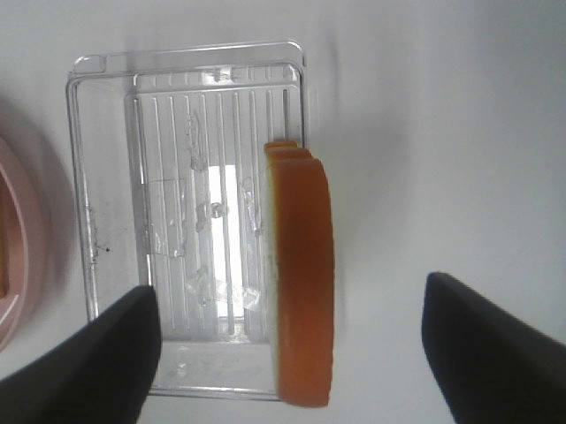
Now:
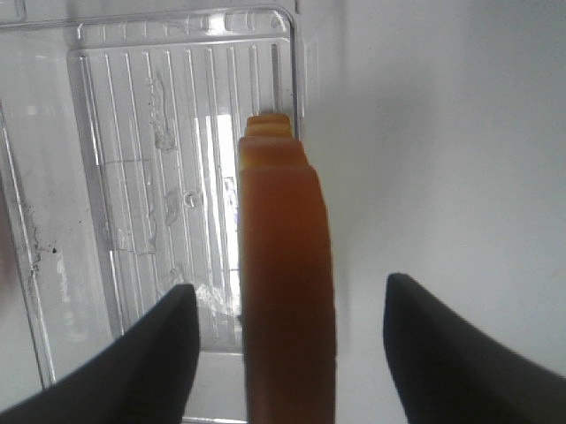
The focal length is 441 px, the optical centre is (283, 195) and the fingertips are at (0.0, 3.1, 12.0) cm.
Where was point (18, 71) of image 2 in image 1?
[85, 110]
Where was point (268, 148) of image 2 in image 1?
[285, 151]
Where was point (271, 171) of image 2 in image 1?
[289, 161]
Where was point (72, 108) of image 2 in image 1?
[125, 139]
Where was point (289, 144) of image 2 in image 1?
[300, 150]
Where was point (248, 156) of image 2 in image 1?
[270, 157]
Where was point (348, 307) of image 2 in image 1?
[344, 303]
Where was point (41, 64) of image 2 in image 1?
[103, 104]
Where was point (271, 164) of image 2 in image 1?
[289, 158]
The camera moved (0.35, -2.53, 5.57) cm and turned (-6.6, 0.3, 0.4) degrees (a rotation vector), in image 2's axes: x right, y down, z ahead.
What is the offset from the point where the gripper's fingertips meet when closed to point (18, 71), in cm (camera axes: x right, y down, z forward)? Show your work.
In image 1: (85, 110)
Lens distortion: small
With the camera's turn undone = (85, 110) rotated by (6.6, -0.3, -0.4) degrees = (76, 57)
Disparity in x = 76 - 18 = 58 px
Pixels from centre = 76 - 283 = -207 px
Depth = (focal length * move right - pixels from centre * move ahead) / disparity = (441 * 0.35 - (-207) * 5.57) / 58 = (154.35 - (-1152.99)) / 58 = 1307.34 / 58 = 22.5 cm
Right of the camera ≈ -13.4 cm
Down from the camera ≈ -6.2 cm
Offset = (right, down, depth) - fingertips = (-13.4, -6.2, 22.5) - (0.0, 3.1, 12.0) = (-13.4, -9.3, 10.5) cm
If I closed now, would that point be between the fingertips? no
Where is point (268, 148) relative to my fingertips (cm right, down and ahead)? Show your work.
In image 1: (285, 151)
Lens distortion: small
With the camera's turn undone = (285, 151) rotated by (6.6, -0.3, -0.4) degrees = (282, 99)
Disparity in y = 99 - 148 = -49 px
Pixels from centre = 99 - 195 = -96 px
Depth = (focal length * move down - pixels from centre * move ahead) / disparity = (441 * (-2.53) - (-96) * 5.57) / (-49) = (-1115.73 - (-534.72)) / (-49) = -581.01 / (-49) = 11.9 cm
Right of the camera = (x - centre x) * depth / focal length = (268 - 283) * 11.9 / 441 = -0.4 cm
Down from the camera = (y - centre y) * depth / focal length = (148 - 195) * 11.9 / 441 = -1.3 cm
Offset = (right, down, depth) - fingertips = (-0.4, -1.3, 11.9) - (0.0, 3.1, 12.0) = (-0.4, -4.4, -0.1) cm
If I closed now, would that point be between the fingertips? no
